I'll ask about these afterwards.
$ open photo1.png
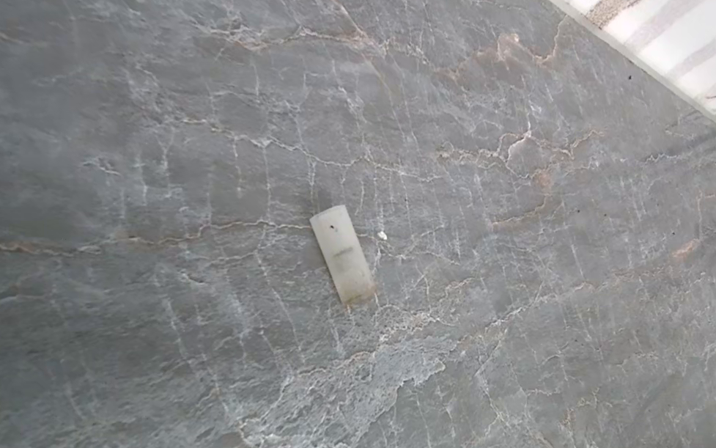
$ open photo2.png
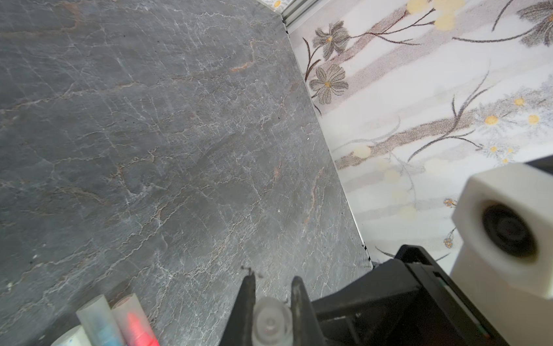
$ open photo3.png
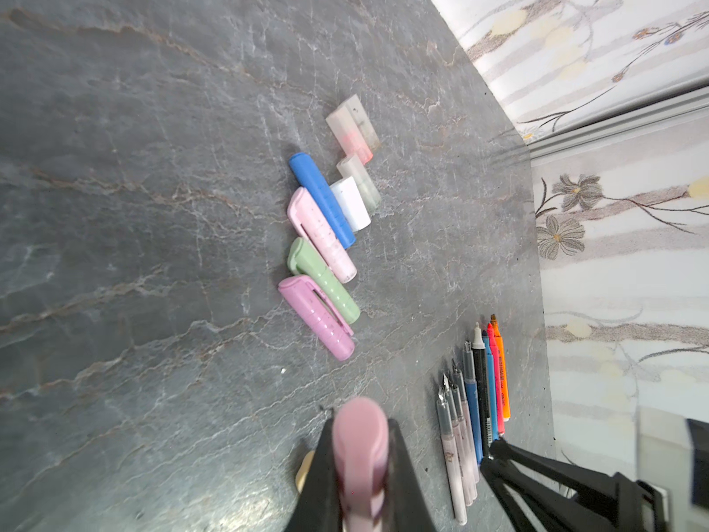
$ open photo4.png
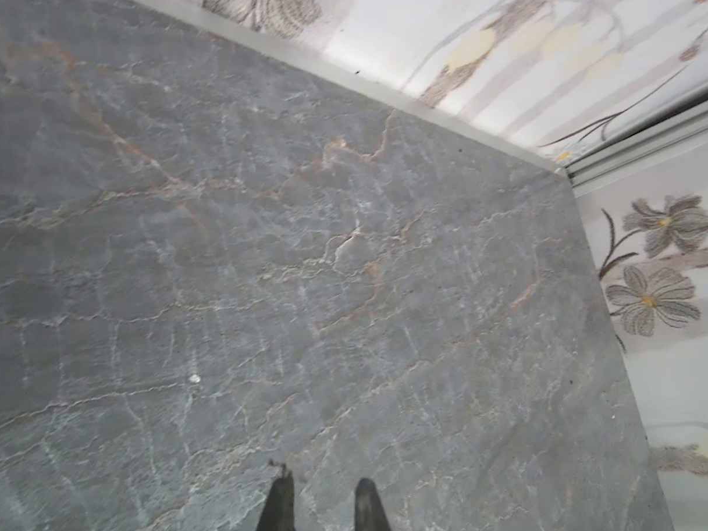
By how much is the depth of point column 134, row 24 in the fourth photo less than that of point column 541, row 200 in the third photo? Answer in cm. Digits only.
52.6
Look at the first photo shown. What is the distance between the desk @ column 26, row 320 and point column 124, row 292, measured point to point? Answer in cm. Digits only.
2.4
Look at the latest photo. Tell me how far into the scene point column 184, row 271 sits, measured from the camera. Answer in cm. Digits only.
18.5
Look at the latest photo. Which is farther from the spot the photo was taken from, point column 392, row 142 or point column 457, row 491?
point column 392, row 142
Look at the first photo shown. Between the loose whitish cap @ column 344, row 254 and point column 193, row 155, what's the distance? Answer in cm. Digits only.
6.2
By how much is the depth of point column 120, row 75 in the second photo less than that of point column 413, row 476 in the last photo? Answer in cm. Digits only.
5.1
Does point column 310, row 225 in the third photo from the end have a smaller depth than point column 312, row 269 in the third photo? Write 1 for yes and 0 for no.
0
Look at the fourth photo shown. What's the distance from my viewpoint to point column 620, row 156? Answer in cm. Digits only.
63.2
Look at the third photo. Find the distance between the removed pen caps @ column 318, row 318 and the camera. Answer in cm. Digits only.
15.8
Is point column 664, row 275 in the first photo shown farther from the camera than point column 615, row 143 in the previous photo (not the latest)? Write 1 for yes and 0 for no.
0
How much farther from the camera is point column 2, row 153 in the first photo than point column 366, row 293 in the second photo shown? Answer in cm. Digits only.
4.2
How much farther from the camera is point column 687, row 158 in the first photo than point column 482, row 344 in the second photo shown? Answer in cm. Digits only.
36.6
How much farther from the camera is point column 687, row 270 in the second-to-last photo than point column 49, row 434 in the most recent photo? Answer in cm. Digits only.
42.2
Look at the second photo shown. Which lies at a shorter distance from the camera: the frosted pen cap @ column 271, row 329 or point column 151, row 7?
frosted pen cap @ column 271, row 329
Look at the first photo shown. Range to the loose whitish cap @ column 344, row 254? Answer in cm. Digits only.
19.7
